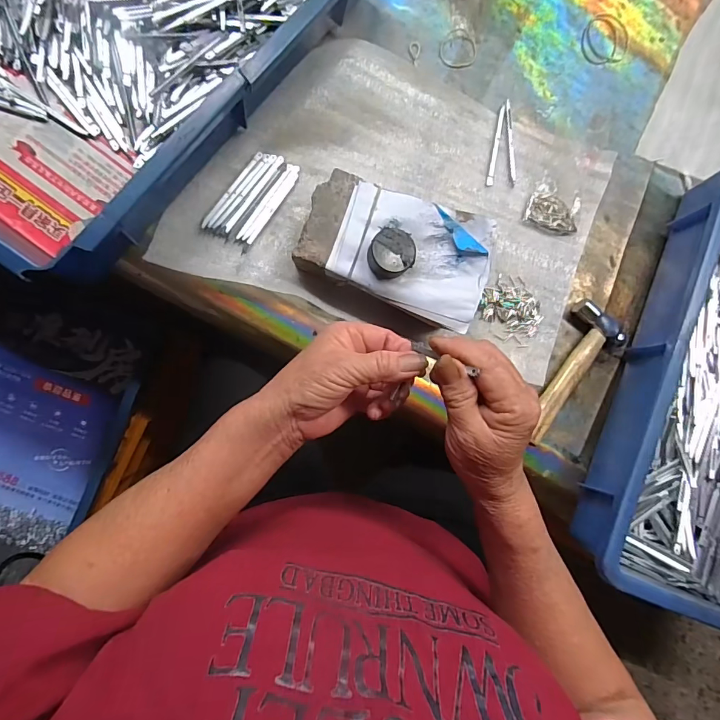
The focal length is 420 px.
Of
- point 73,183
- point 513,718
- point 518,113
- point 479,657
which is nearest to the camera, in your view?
point 513,718

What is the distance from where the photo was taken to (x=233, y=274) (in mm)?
376

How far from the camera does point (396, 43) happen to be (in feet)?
1.389

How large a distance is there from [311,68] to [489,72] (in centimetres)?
18.9

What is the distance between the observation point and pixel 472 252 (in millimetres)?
370

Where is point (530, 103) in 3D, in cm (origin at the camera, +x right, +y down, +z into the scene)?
(18.1, -27.1, 44.1)

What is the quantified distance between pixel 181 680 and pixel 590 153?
0.516 meters

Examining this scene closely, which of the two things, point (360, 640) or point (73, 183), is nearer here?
point (360, 640)

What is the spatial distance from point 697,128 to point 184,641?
0.655 meters

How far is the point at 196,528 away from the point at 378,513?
0.174 meters

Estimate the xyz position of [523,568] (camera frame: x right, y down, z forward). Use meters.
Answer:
(0.113, 0.144, 0.287)

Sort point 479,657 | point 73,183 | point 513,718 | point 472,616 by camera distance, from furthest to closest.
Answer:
point 73,183, point 472,616, point 479,657, point 513,718

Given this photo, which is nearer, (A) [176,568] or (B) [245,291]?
(A) [176,568]

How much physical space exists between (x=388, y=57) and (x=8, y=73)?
12.90 inches

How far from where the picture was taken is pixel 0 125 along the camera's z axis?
351 millimetres

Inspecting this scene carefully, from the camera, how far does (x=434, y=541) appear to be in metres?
0.379

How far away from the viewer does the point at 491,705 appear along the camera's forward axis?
19.9 centimetres

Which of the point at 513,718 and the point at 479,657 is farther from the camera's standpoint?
the point at 479,657

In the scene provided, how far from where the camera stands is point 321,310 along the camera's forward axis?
1.294ft

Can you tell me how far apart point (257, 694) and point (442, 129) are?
0.465 metres

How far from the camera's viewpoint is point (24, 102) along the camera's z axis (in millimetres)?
353

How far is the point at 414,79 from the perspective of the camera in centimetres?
40.8

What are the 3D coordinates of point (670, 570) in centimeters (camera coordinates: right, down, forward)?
(28.4, 19.3, 38.2)
